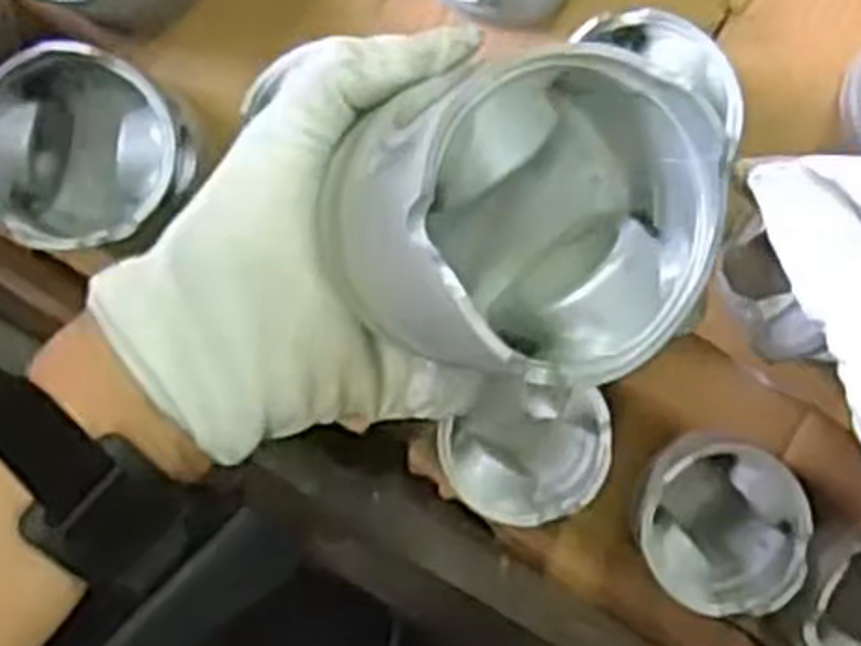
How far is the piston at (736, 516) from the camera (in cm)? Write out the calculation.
Endpoints: (725, 440), (725, 620)
True span ≈ 10.2 cm
Span in the image = 620 - 440 = 180 px
Focal length ≈ 1240 px
Distance from the camera = focal length · true span / span in the image = 1240 · 10.2 / 180 = 70.3 cm
